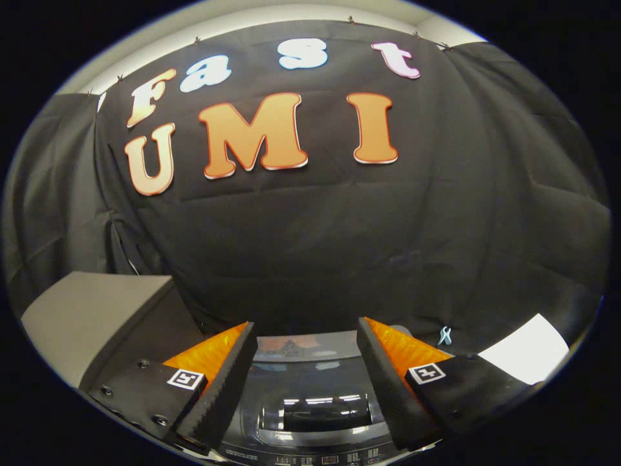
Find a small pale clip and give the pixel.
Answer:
(445, 335)

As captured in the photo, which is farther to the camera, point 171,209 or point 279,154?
point 171,209

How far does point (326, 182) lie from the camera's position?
0.721m

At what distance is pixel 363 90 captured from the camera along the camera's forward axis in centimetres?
60.1

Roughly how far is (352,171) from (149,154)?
0.874m

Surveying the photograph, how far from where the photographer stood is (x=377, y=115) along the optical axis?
0.632 m

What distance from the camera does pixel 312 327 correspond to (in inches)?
38.88

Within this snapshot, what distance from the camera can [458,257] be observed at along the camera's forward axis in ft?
2.581

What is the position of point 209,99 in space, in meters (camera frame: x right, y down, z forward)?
(-0.390, -0.615, 0.606)

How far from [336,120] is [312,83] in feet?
0.669

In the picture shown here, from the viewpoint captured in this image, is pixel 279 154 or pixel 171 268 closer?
pixel 279 154

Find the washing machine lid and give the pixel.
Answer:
(315, 404)

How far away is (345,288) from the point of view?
2.897 ft

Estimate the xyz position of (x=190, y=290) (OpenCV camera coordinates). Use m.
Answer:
(-0.669, 0.361, 1.009)

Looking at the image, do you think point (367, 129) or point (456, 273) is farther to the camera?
point (456, 273)

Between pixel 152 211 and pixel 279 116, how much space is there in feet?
2.418

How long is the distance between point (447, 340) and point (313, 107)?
4.976 feet

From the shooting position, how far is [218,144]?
0.669m

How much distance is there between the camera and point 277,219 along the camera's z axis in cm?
77.2
